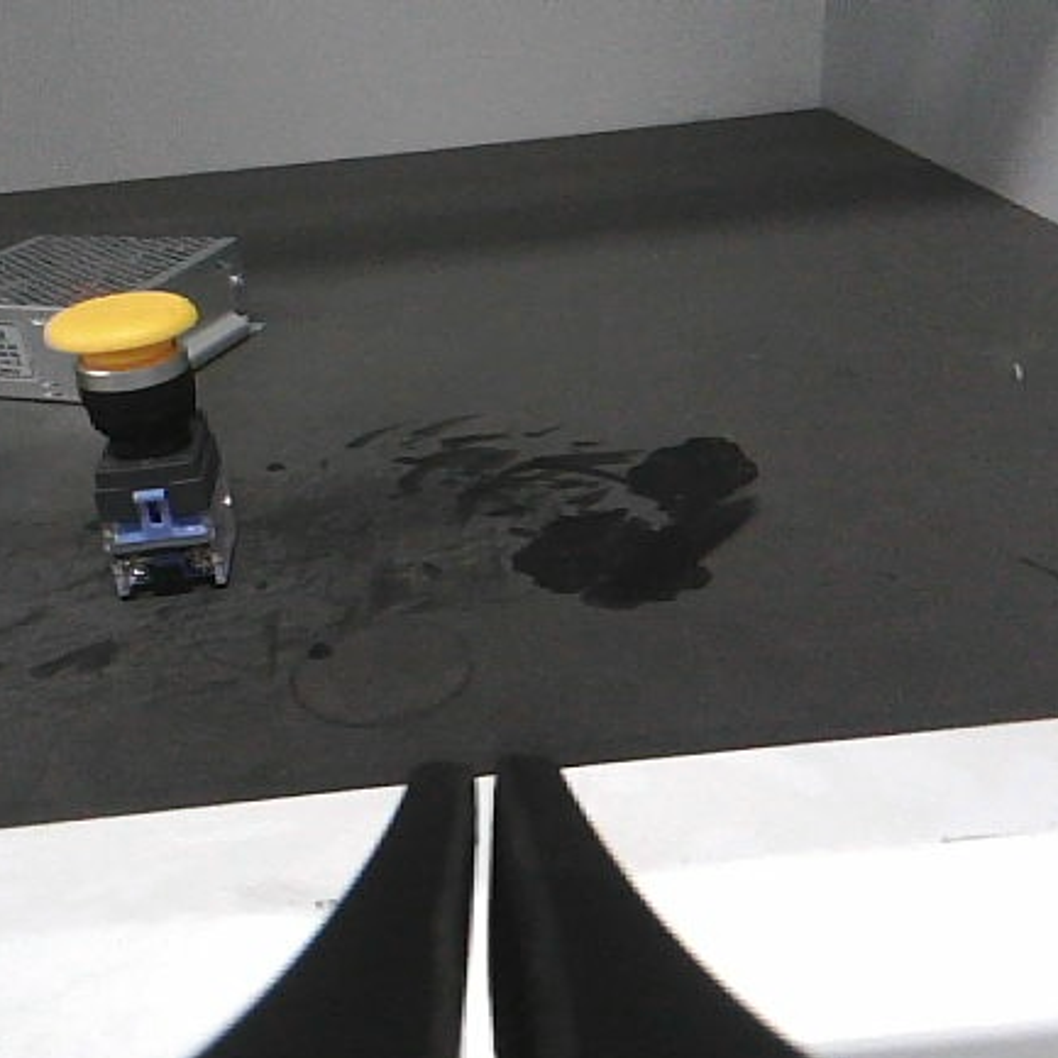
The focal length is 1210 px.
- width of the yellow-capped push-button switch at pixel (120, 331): 3.4 cm
